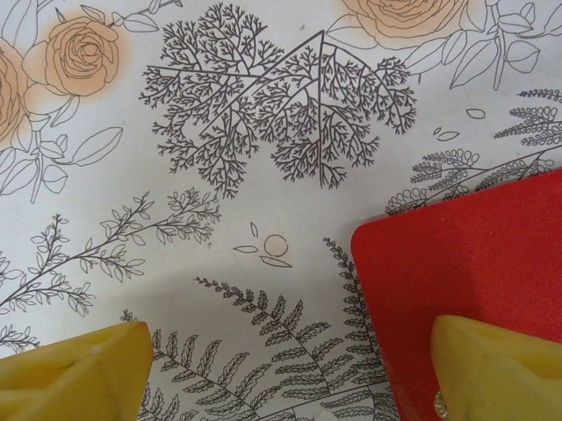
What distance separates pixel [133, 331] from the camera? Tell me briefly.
Depth: 85 mm.
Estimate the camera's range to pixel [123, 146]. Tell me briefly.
Roughly 112 mm.
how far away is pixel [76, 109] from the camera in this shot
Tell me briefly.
114 mm, roughly.
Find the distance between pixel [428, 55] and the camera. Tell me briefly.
Looks like 102 mm.
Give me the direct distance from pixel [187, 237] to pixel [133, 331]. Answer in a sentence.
The distance is about 34 mm.
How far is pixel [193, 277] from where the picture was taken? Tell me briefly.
Around 111 mm.
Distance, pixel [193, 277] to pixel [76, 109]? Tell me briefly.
69 mm
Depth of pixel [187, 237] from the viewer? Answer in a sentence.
I'd say 111 mm.
